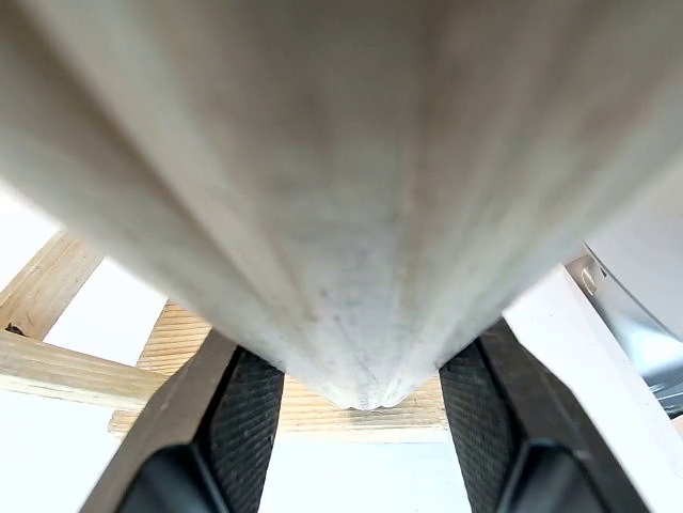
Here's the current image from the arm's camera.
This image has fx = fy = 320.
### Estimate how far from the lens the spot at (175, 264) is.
4.7cm

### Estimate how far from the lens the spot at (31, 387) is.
13.5cm

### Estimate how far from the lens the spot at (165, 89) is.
3.2cm

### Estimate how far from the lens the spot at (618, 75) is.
3.3cm

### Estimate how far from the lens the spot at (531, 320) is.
24.0cm

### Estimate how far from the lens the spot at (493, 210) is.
4.2cm

